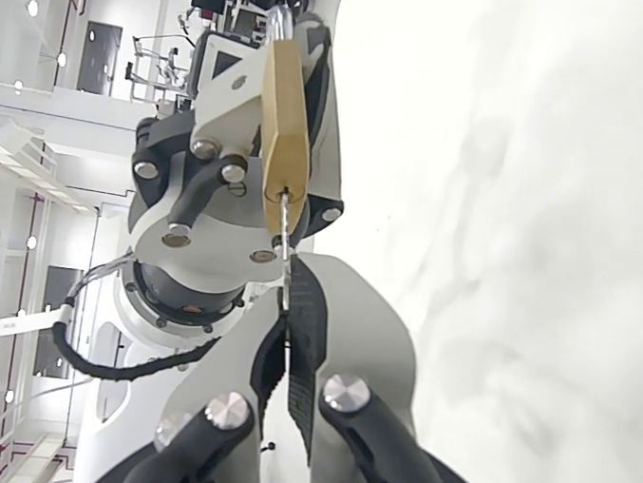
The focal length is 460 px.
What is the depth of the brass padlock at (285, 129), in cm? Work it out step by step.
True size ≈ 5.4 cm
Opposite edges: (285, 35), (285, 240)
Size in pixels = 240 - 35 = 205 px
Distance from the camera = focal length * true size / size in pixels = 460 * 5.4 / 205 = 12.1 cm
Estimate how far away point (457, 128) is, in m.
0.307
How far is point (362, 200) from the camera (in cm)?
46.2
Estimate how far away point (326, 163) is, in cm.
14.8
